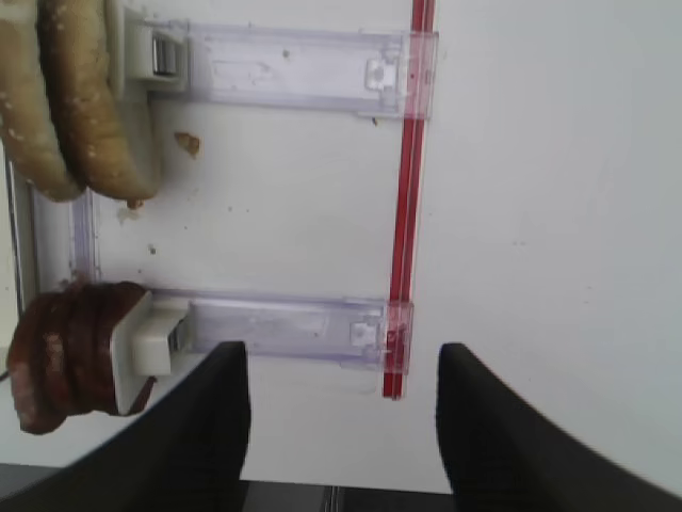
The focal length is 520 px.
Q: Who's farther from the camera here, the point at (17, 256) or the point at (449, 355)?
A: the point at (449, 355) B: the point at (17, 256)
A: B
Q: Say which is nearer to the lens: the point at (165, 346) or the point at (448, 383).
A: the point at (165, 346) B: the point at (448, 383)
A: B
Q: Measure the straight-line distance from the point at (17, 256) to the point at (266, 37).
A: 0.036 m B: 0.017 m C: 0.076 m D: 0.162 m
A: D
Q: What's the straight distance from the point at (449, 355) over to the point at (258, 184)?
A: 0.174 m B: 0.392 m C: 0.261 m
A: A
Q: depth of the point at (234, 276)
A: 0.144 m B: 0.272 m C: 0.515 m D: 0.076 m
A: B
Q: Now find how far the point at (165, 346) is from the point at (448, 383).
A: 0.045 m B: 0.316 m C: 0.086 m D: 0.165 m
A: D
